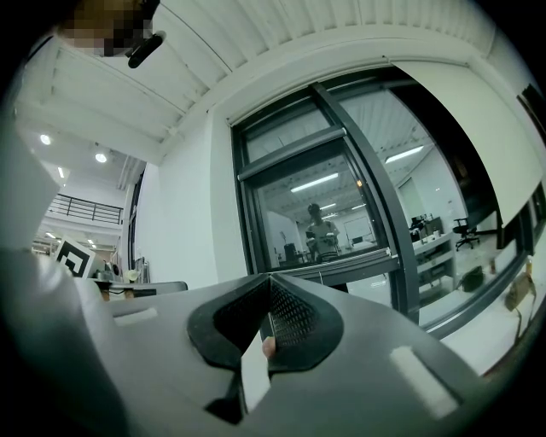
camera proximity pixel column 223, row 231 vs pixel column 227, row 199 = pixel column 223, row 231
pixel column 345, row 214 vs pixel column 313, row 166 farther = pixel column 313, row 166
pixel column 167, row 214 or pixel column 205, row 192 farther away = pixel column 167, row 214
